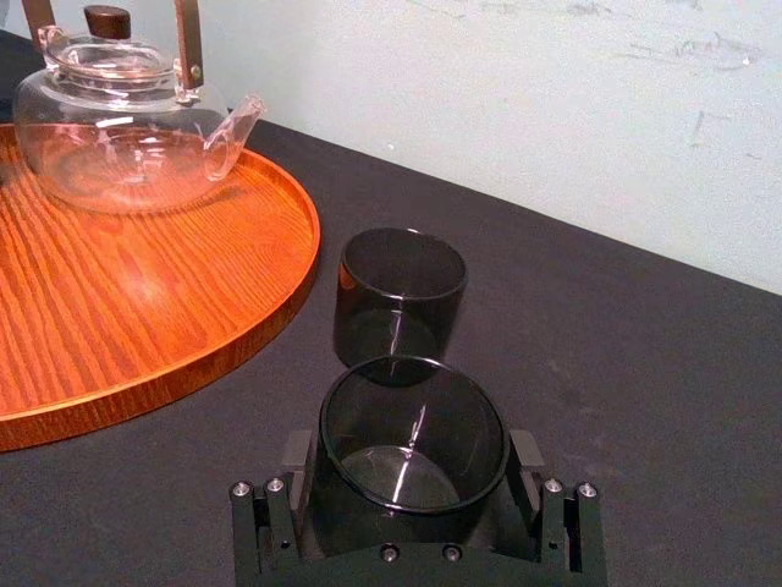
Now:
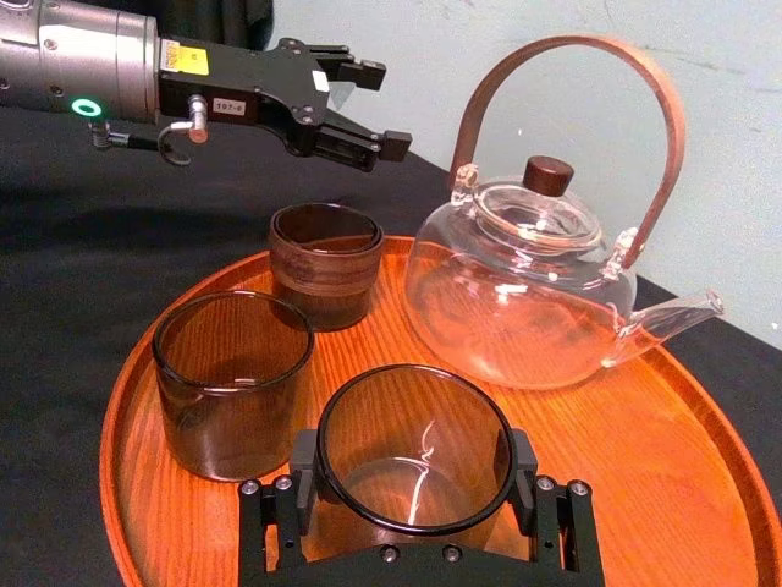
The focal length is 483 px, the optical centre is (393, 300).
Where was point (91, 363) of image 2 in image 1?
out of view
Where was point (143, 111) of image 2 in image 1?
out of view
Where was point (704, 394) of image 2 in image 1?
[300, 189]
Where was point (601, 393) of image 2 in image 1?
[225, 206]
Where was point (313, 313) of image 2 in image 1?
out of view
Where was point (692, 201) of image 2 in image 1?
[314, 58]
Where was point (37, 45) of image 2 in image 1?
out of view
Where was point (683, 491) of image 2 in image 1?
[269, 249]
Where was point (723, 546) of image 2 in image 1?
[286, 271]
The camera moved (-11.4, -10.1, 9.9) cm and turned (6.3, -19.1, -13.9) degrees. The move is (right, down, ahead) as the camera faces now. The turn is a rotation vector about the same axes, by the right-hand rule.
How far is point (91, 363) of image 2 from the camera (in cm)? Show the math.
Same point in image 1: out of view, so can't triangulate
Depth by eye ≈ 26.0 cm
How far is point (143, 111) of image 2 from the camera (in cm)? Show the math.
Same point in image 1: out of view, so can't triangulate
Depth by eye ≈ 27.0 cm
